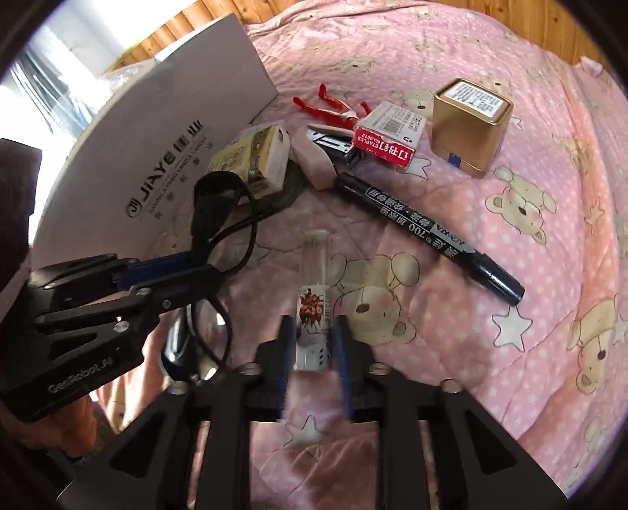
How far from the camera would you say the point at x=341, y=268 is (m)?
=> 0.15 metres
Depth to the point at x=258, y=288, please. In m, please.
=> 0.16 metres
please estimate depth for the point at x=364, y=134
In m, please.
=> 0.16 metres
What's the camera's distance to the point at x=446, y=396 (m)?
=> 0.06 metres
